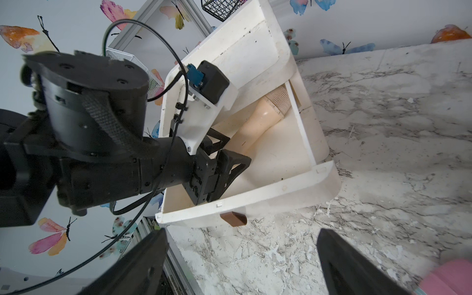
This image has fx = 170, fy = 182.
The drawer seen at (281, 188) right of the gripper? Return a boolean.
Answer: true
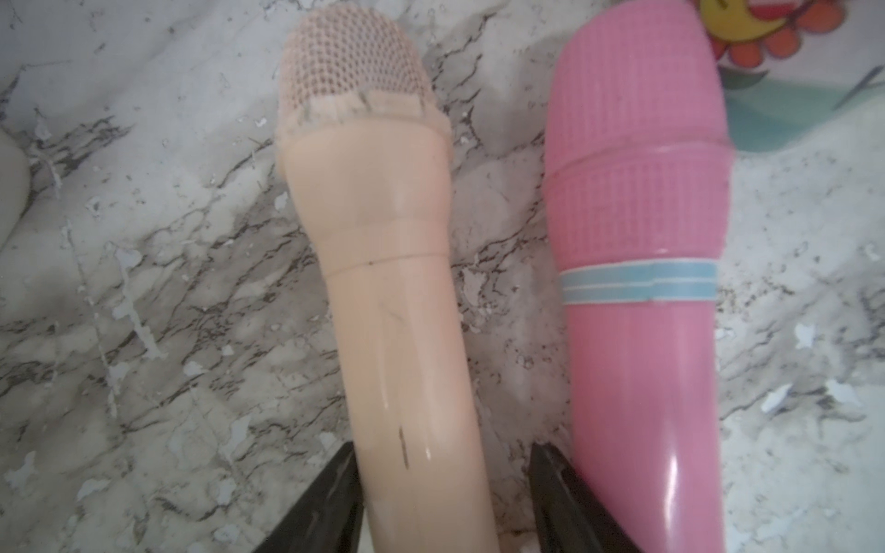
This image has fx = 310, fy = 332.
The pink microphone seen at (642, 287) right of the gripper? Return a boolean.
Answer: true
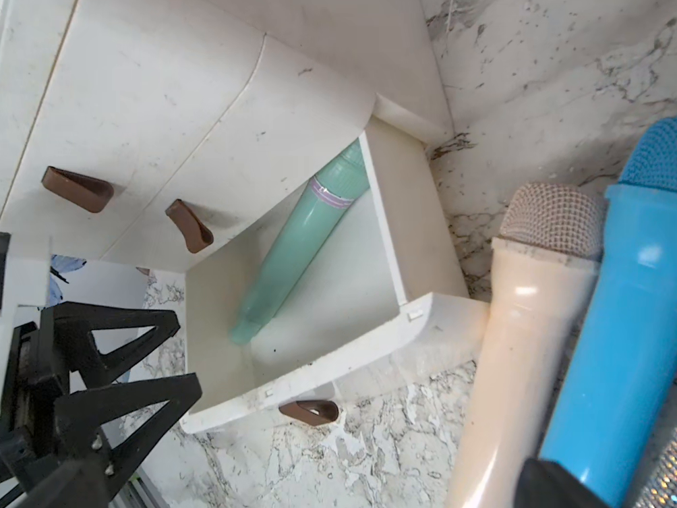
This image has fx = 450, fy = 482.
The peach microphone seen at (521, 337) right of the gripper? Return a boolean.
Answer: true
